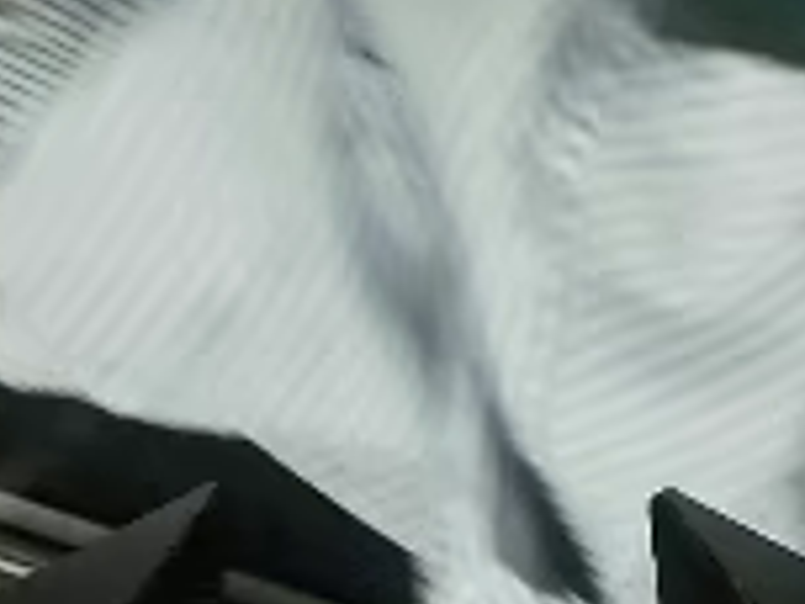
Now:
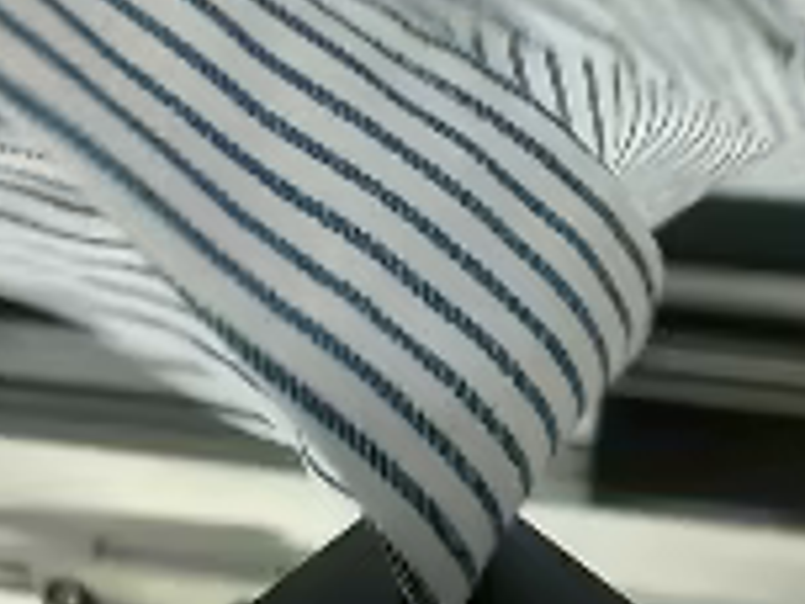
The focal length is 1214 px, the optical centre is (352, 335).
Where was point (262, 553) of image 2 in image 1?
out of view
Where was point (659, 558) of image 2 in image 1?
out of view
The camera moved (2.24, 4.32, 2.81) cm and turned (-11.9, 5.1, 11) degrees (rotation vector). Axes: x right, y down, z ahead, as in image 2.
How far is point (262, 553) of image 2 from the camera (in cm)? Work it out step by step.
Match in image 1: out of view, so can't triangulate
Depth by eye ≈ 43.1 cm
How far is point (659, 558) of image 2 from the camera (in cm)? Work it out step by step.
Match in image 1: out of view, so can't triangulate
Depth by eye ≈ 40.3 cm
